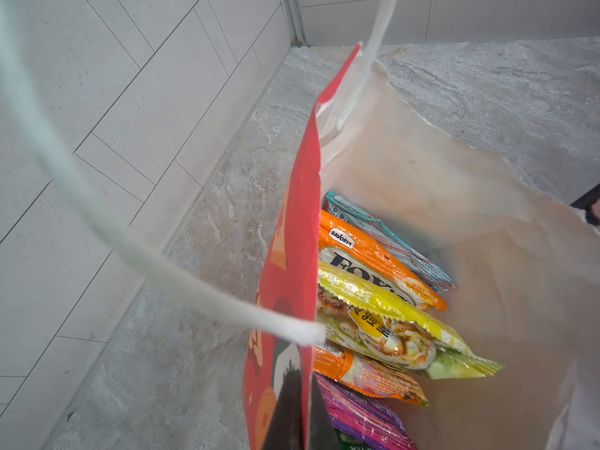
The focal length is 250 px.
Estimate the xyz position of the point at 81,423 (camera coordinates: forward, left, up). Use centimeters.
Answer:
(37.0, 34.0, -28.8)

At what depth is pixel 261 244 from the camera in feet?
1.40

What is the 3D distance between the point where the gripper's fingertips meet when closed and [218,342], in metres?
0.32

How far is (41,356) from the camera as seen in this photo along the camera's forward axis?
1.278ft

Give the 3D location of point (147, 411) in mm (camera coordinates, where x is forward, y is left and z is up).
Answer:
(351, 222, -254)

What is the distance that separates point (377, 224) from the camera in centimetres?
26.2

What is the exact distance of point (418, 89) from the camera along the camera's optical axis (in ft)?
1.59

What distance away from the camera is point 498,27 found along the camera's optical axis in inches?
21.36

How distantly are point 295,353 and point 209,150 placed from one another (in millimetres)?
558

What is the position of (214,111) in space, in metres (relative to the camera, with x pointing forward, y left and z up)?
(0.548, 0.185, 0.227)

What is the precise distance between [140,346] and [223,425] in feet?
0.64

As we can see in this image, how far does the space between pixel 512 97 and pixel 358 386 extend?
1.579ft

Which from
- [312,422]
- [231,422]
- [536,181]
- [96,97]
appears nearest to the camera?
[312,422]

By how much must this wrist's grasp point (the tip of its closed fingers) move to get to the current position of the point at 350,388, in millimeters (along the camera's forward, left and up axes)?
(150, -52, -96)

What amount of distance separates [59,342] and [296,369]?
1.758 ft

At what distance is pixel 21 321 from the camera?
361 millimetres

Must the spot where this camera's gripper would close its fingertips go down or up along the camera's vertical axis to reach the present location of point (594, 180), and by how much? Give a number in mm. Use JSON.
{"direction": "up", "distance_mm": 108}

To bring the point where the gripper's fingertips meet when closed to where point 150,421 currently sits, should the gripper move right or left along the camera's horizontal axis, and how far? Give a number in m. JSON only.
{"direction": "left", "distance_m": 0.211}

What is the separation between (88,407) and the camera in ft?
1.25

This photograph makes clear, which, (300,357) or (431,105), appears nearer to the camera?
(300,357)

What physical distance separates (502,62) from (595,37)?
127mm

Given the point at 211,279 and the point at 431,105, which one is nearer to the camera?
the point at 211,279

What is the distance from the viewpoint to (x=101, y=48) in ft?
1.20

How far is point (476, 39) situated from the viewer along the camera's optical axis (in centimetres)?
50.4

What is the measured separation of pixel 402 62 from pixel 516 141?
0.884 ft

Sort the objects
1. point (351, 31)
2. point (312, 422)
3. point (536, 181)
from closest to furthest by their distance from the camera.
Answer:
point (312, 422) → point (536, 181) → point (351, 31)

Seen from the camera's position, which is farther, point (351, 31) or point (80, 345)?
point (351, 31)
